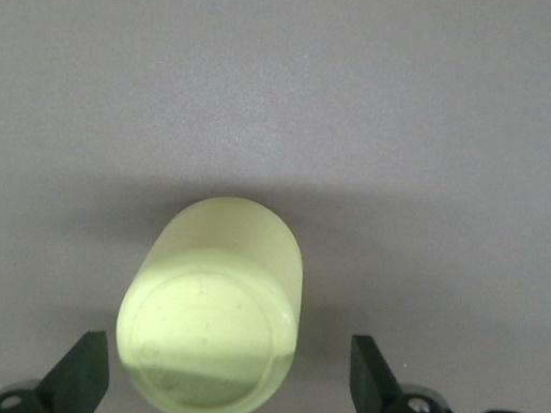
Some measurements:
Prompt: To center the yellow cup on the gripper's axis, what sideways and vertical motion is required (metres)?
Response: Left by 0.005 meters, up by 0.028 meters.

